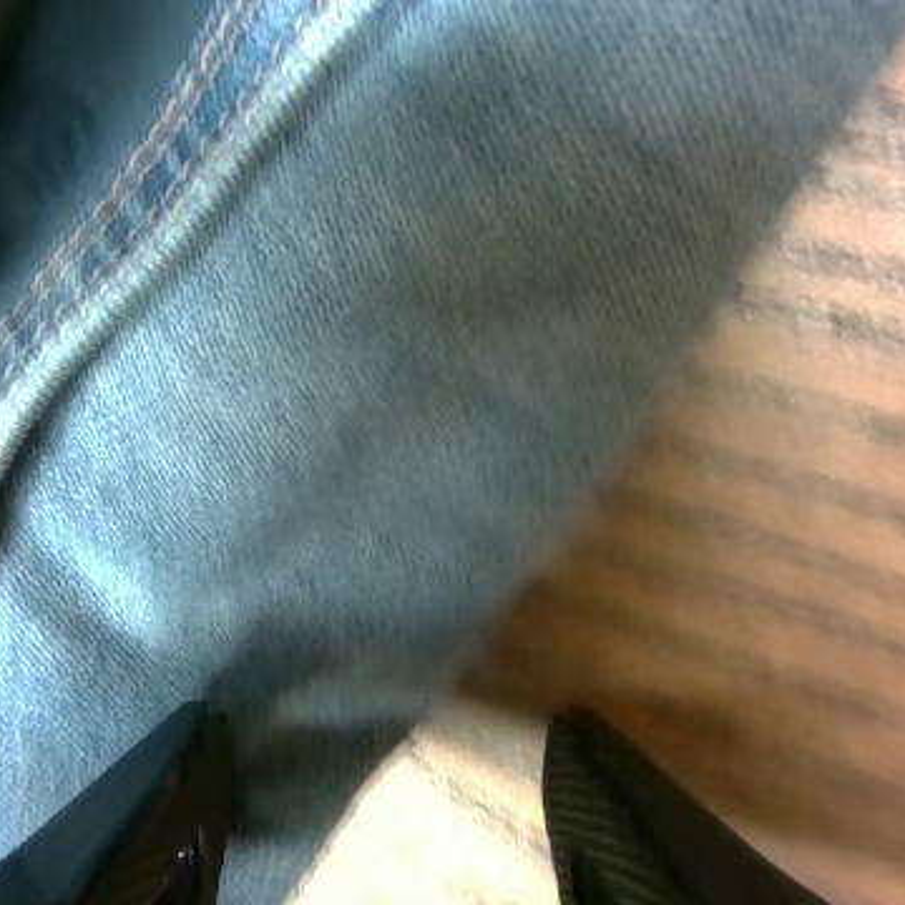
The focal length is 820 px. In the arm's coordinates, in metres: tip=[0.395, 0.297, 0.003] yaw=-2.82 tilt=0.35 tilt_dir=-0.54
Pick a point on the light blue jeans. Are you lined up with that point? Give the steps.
Light blue jeans: at (323, 280)
Going straight down, the gripper lands at: (400, 713)
Offset right in the image ≈ -0.009 m
Offset up in the image ≈ 0.054 m
Image right, in the arm's axes = (cos(yaw), sin(yaw)) = (cos(-2.82), sin(-2.82)) = (-0.949, -0.316)
Image up, in the arm's axes = (-sin(yaw), cos(yaw)) = (0.316, -0.949)
Move = offset right × image right + offset up × image up = -0.009 × (-0.949, -0.316) + 0.054 × (0.316, -0.949) = (0.026, -0.048) m
Target = tip + move = (0.395, 0.297) + (0.026, -0.048) = (0.421, 0.249) m
Distance to move = √(0.026² + (-0.048)²) = 0.055 m
Lined up (within 0.02 m)? 0.055 ≥ 0.02, so no
